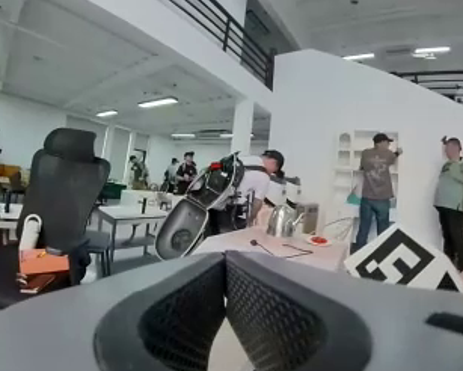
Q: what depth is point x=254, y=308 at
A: Roughly 92 millimetres
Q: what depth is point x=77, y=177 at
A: Roughly 1188 millimetres
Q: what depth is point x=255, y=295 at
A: Roughly 91 millimetres
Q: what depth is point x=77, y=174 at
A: Roughly 1192 millimetres
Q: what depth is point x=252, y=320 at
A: Roughly 93 millimetres
